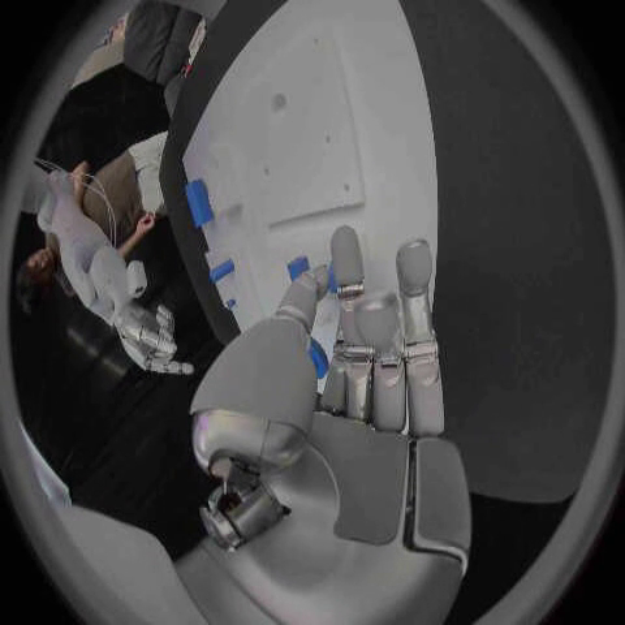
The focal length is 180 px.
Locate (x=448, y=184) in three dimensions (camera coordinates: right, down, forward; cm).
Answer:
(8.1, -6.3, 7.7)

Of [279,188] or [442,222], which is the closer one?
[442,222]

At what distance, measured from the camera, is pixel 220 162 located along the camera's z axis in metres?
0.17

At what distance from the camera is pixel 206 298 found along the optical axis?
573 millimetres

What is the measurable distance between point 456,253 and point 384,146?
0.240ft

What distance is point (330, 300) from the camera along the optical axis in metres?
0.18

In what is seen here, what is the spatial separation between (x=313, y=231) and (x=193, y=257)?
49.8 cm

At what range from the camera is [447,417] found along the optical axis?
0.513ft

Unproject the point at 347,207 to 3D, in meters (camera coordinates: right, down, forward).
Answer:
(0.025, -0.065, 0.124)

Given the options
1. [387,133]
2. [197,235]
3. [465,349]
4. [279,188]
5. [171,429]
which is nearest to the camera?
[387,133]

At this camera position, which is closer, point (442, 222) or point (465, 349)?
point (442, 222)

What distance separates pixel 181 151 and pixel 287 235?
1.194 ft

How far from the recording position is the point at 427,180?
8.3cm

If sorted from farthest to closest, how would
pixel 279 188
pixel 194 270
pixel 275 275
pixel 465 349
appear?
pixel 194 270 → pixel 275 275 → pixel 279 188 → pixel 465 349

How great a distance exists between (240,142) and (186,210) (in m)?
0.32

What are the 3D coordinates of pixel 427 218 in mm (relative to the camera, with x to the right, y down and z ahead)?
(73, -49, 93)

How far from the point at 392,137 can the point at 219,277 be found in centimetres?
25.1

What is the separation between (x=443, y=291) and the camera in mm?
111

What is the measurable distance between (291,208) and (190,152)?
27.2 centimetres

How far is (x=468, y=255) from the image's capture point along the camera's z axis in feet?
0.29

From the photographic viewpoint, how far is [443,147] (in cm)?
6.9

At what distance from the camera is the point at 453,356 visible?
125mm

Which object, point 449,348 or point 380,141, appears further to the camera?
point 449,348
